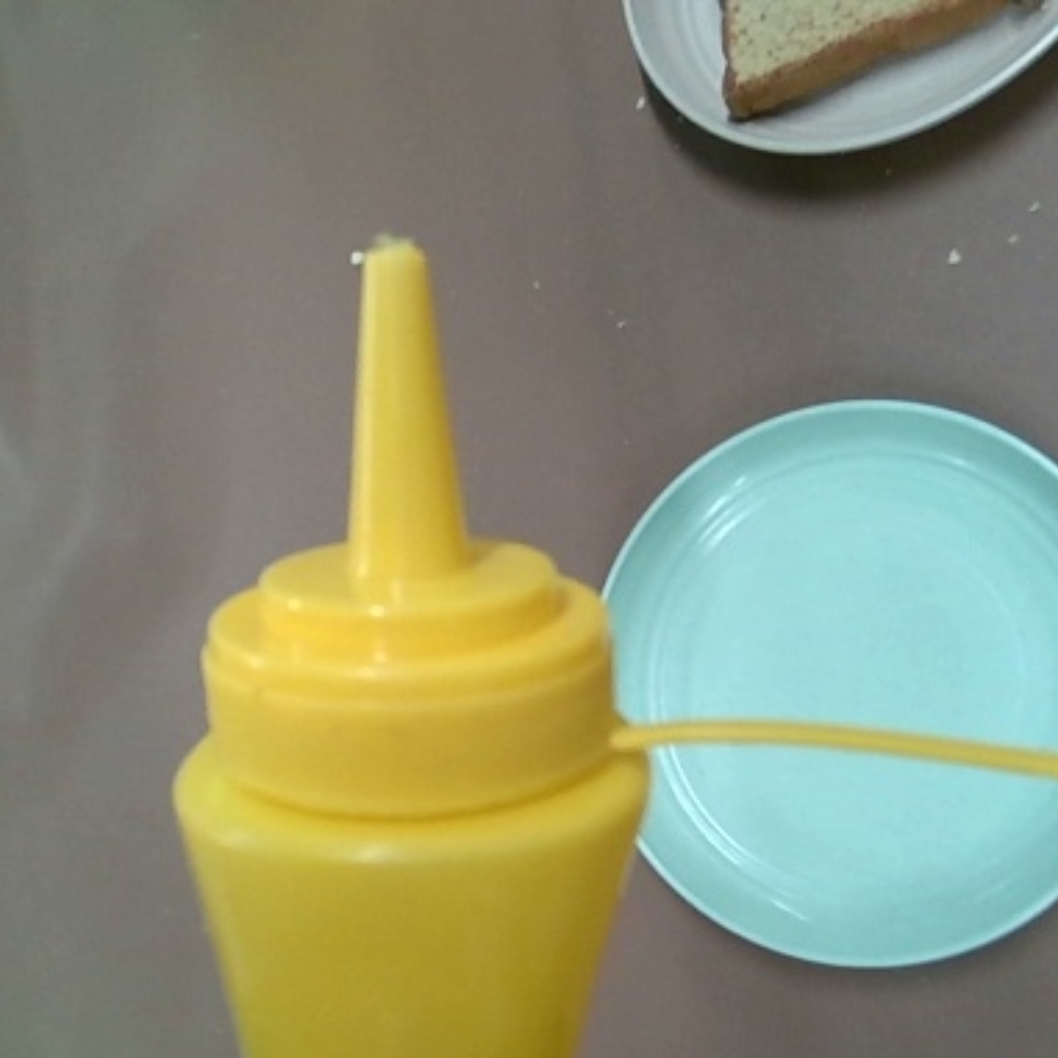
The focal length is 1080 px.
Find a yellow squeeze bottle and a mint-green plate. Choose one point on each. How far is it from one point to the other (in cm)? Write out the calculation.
Yellow squeeze bottle: pixel (412, 803), depth ~ 8.7 cm
Mint-green plate: pixel (867, 562), depth ~ 39.5 cm
Difference in the image plane ~ 14.4 cm
Depth difference = 39.5 - 8.7 = 30.8 cm
Distance = sqrt(difference in the image plane**2 + depth difference**2) = sqrt(14.4**2 + 30.8**2) = 34.0 cm
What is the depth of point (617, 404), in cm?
45.7
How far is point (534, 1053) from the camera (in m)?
0.098
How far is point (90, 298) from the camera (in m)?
0.638
